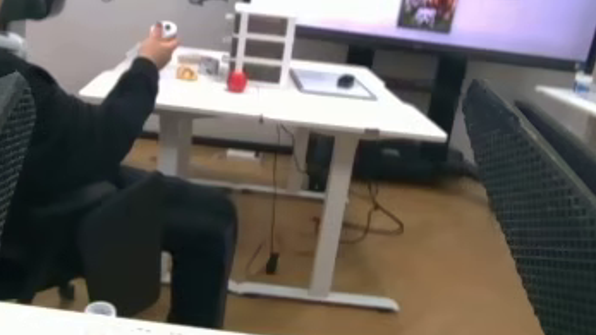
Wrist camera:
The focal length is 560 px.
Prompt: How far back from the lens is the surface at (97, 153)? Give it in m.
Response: Roughly 1.10 m.

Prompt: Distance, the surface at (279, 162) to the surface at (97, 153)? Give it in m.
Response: Roughly 2.41 m.

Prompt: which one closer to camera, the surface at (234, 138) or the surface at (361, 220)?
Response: The surface at (361, 220).

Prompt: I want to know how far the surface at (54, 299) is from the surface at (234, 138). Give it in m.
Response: Roughly 1.97 m.

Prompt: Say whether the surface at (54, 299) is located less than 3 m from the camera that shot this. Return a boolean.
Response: True

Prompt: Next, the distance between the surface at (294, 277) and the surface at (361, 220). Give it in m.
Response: Roughly 0.68 m.

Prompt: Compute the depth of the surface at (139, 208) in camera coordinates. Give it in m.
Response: Roughly 1.23 m.

